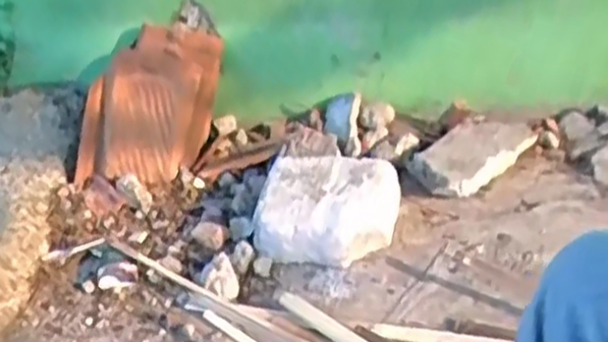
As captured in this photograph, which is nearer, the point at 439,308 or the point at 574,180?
the point at 439,308

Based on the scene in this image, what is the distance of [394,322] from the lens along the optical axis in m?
1.129

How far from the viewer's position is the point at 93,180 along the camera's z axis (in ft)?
5.018

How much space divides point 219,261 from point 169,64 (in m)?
0.520

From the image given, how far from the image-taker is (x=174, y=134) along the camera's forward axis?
1.555m

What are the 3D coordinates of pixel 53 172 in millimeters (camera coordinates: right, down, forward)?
(-529, 3, 1567)

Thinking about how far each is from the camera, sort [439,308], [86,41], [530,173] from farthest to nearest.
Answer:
[86,41], [530,173], [439,308]

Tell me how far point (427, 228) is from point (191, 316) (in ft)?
1.481

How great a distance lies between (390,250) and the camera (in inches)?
50.72

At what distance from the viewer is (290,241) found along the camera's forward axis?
129.5 centimetres

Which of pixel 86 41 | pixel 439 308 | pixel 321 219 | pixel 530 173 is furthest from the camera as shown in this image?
pixel 86 41

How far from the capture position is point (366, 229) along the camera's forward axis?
1299 millimetres

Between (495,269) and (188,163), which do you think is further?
(188,163)

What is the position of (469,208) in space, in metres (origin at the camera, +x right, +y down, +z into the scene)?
(0.300, 0.069, 1.370)

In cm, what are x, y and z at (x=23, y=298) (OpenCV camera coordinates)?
(-49.3, 22.3, 129.8)

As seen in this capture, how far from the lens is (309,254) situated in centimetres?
129.5

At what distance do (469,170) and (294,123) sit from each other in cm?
43.3

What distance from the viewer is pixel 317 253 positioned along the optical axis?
128.8 centimetres

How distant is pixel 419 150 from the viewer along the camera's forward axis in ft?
4.960

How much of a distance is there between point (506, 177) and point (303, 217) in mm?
444

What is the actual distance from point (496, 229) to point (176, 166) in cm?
64.4

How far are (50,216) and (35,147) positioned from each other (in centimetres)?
20.6
